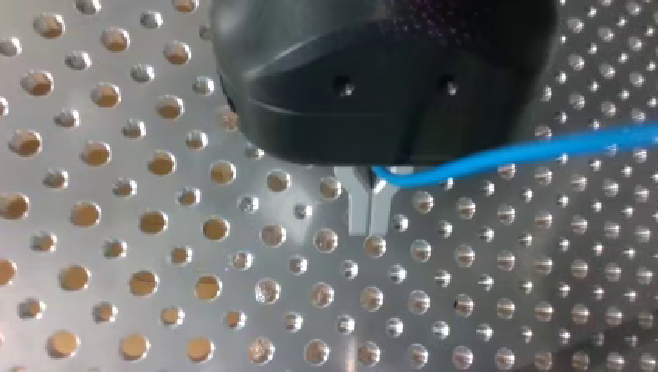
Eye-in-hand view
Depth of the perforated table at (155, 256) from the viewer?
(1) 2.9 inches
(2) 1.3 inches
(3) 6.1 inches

(3) 6.1 inches

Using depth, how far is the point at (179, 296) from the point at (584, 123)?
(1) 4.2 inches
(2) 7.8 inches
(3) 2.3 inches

(2) 7.8 inches

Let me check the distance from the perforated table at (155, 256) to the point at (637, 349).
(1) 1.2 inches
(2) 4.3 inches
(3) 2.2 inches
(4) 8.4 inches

(4) 8.4 inches

